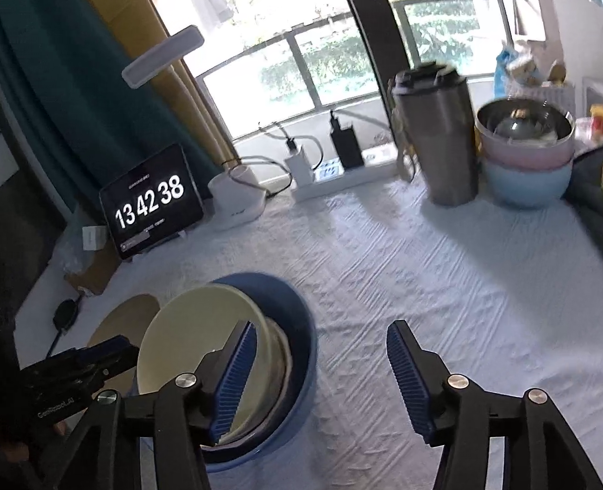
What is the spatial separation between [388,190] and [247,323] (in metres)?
0.337

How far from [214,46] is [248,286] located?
2107mm

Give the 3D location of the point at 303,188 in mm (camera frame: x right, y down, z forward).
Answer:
(2, -91, 454)

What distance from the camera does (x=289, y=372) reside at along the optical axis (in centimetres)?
16.8

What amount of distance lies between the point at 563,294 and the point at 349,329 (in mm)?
205

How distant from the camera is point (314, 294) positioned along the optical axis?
303 mm

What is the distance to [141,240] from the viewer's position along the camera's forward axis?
0.550m

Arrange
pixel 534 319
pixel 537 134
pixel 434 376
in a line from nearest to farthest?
pixel 434 376 → pixel 534 319 → pixel 537 134

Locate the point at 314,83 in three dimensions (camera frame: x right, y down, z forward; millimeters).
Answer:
(75, -1123, 1753)

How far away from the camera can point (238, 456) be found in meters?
0.127

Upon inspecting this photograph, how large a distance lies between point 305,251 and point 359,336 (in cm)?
15.1

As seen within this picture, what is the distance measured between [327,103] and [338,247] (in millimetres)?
1804

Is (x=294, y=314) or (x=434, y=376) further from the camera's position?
(x=294, y=314)

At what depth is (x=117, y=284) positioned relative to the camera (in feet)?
1.703

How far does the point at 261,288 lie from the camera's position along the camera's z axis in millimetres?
226

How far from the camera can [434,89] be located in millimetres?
227

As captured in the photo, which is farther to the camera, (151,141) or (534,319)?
(151,141)

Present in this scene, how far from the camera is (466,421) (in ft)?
0.175

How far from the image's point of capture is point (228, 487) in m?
0.164

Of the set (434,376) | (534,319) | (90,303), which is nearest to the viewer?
(434,376)

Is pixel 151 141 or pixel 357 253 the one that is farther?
pixel 151 141

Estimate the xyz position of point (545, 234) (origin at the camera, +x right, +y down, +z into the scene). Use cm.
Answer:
(25.4, -1.3, 21.7)

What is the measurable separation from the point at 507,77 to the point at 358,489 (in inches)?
20.04
